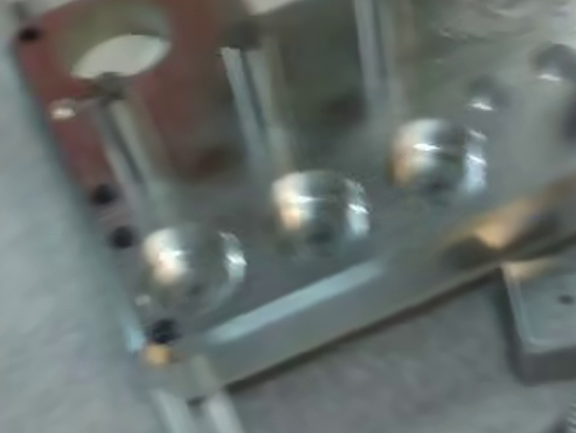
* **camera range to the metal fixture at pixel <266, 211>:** 40.5 cm.
